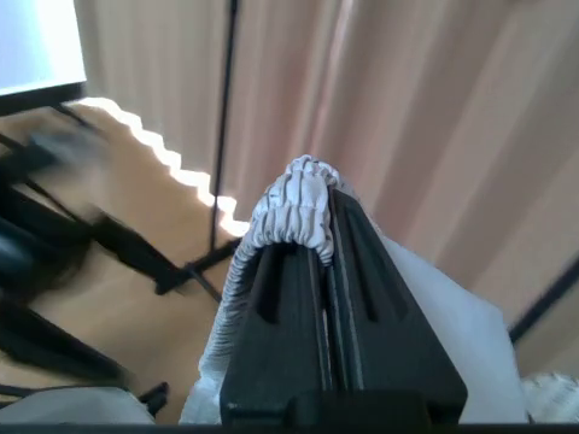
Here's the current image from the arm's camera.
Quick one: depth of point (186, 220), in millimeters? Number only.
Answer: 1299
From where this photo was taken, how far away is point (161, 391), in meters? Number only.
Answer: 0.859
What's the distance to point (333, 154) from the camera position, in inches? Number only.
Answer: 37.6
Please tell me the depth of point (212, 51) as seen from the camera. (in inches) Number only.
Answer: 39.7
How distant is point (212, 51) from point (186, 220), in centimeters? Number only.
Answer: 54.6
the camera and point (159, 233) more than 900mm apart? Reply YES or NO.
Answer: YES.
